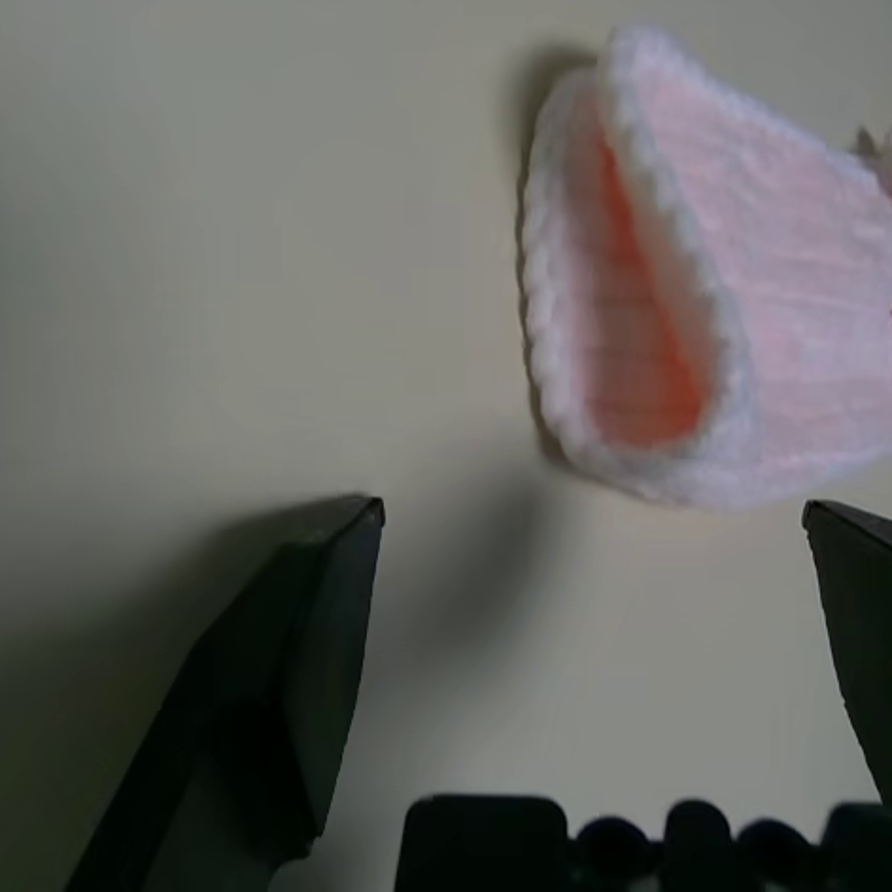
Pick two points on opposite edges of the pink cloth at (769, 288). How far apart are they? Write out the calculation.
True size ≈ 11.1 cm
Edge pixels: (756, 102), (785, 496)
Apparent size = sqrt((785 - 756)^2 + (496 - 102)^2) = 395 px
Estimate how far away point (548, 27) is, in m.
0.187
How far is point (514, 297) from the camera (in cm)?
16.5
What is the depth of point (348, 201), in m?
0.137
